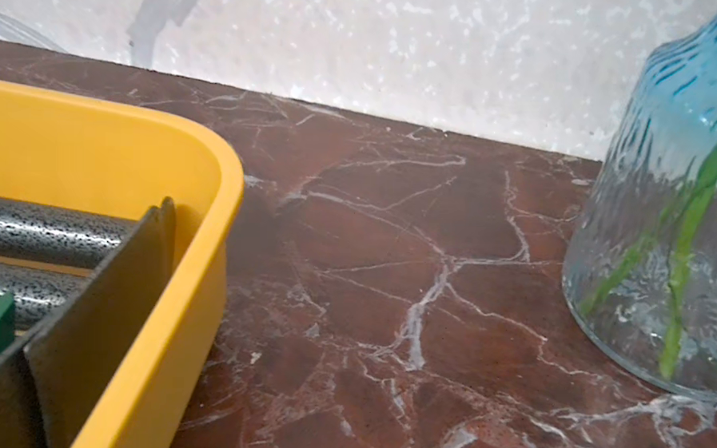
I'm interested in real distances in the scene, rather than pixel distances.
Input: Estimate the distance that separates pixel (x=408, y=431) and pixel (x=63, y=133). Tell me briefly.
Output: The distance of pixel (x=408, y=431) from pixel (x=63, y=133) is about 18.9 centimetres.
Input: Find the distance between pixel (x=226, y=444) and the camera. Tell me briefly.
Output: The camera is separated from pixel (x=226, y=444) by 20.2 centimetres.
Input: Which one is less deep in the scene, pixel (x=370, y=424) or pixel (x=63, y=133)? Answer in a sentence.
Output: From the camera's viewpoint, the closer of pixel (x=370, y=424) and pixel (x=63, y=133) is pixel (x=370, y=424).
Input: How far is pixel (x=408, y=431) from me, looking through this camera? Tell me briefly.
Output: The distance from the camera to pixel (x=408, y=431) is 21.1 centimetres.
Input: Say the depth of pixel (x=607, y=41). Tell me briefly.
Output: The camera is separated from pixel (x=607, y=41) by 41.0 centimetres.
Input: how far pixel (x=226, y=444) from pixel (x=607, y=41)
Answer in a sentence.
Output: In the real scene, pixel (x=226, y=444) and pixel (x=607, y=41) are separated by 37.3 centimetres, point to point.
Input: How far does pixel (x=236, y=390) lie from the point of view of this shot? Tell me briefly.
Output: The distance between the lens and pixel (x=236, y=390) is 22.3 centimetres.
